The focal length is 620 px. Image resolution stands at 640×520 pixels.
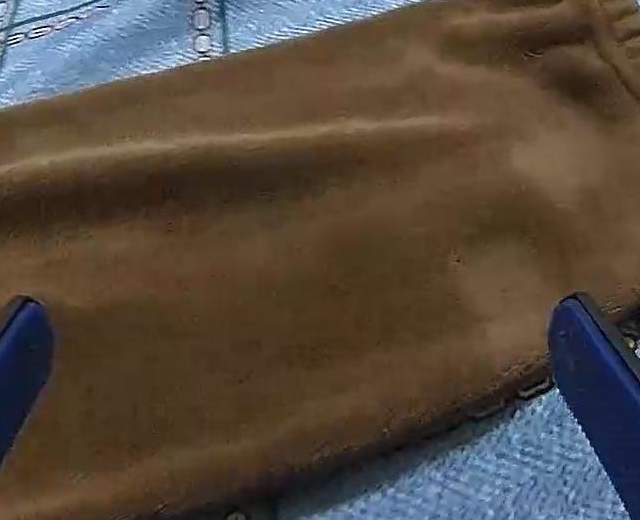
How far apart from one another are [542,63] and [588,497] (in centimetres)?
16.9

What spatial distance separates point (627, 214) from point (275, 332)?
125mm

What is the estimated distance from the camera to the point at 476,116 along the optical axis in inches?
8.89

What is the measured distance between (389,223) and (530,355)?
6.5 cm

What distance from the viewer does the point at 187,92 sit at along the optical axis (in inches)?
9.76

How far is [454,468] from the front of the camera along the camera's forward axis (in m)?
0.173

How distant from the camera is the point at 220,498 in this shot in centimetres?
16.7

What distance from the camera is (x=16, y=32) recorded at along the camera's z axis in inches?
11.43

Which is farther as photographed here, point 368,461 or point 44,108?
point 44,108

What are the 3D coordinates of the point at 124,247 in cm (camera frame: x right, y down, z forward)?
(-6.8, -0.3, 20.8)

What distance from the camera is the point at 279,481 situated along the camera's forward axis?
0.562ft

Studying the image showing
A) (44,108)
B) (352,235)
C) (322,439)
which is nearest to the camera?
(322,439)

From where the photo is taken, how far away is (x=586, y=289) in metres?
0.187

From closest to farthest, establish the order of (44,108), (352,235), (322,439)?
1. (322,439)
2. (352,235)
3. (44,108)

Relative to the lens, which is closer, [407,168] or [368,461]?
[368,461]

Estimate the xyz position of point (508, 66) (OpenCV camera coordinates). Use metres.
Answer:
(0.079, -0.077, 0.236)

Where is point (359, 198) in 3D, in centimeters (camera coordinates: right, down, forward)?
(1.4, -2.1, 21.2)

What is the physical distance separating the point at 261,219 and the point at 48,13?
19.4cm

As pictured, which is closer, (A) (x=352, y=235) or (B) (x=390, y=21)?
(A) (x=352, y=235)

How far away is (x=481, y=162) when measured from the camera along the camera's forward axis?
21.6cm

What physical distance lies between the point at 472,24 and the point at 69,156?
0.584 ft

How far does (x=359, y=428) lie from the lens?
0.173m

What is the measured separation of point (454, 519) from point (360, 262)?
0.287 ft
